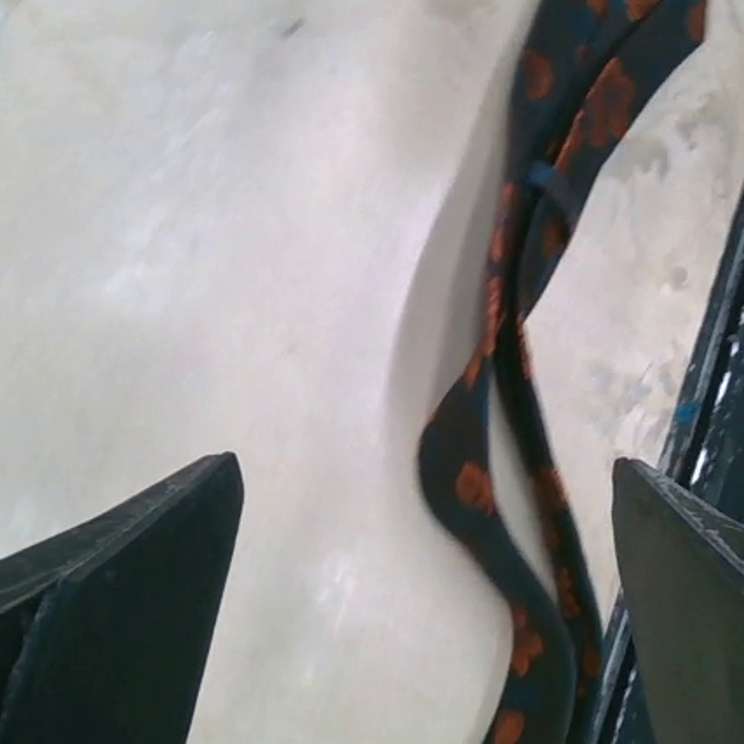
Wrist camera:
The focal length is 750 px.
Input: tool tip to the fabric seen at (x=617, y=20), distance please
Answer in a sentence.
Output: The separation between the fingertips and the fabric measures 31.5 cm.
